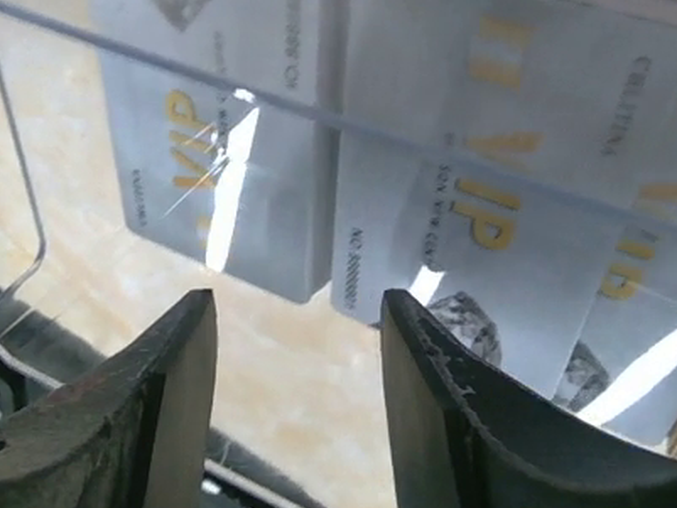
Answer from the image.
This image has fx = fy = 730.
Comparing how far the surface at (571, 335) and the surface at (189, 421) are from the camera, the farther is the surface at (571, 335).
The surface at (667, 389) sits 141 millimeters from the camera.
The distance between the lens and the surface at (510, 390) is 95 millimeters.
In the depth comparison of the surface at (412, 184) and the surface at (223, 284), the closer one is the surface at (412, 184).
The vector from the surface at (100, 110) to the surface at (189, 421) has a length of 114 millimeters.
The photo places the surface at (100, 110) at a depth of 195 millimeters.
